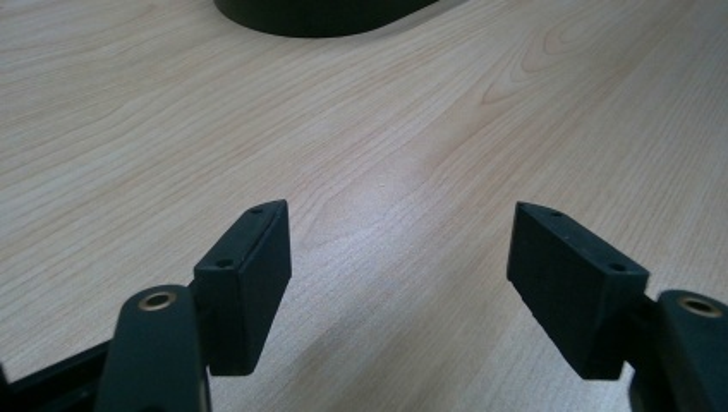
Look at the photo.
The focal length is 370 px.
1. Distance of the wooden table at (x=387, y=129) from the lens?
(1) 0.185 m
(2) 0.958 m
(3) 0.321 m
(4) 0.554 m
1
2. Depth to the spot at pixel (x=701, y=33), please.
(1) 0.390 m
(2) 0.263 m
2
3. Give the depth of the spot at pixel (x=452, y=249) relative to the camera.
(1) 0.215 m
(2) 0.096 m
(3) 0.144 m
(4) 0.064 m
3
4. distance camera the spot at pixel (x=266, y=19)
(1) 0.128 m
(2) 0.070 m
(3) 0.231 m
3
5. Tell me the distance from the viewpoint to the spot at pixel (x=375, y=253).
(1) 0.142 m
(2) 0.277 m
1
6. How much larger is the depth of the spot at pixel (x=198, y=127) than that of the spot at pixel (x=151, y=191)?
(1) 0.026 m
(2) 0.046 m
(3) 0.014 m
1
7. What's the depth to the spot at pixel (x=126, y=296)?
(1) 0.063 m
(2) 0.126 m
2
